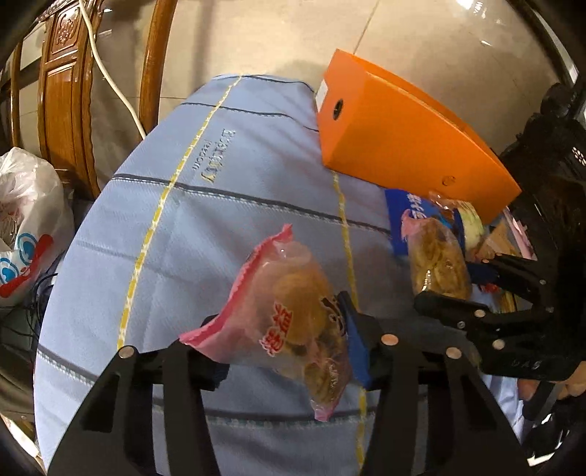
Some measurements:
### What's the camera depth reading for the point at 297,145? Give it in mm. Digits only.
247

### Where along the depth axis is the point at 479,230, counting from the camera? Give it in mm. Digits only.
211

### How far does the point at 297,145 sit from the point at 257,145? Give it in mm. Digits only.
50

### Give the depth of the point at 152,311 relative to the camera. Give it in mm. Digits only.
115

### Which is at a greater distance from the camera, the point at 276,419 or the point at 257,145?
point at 257,145

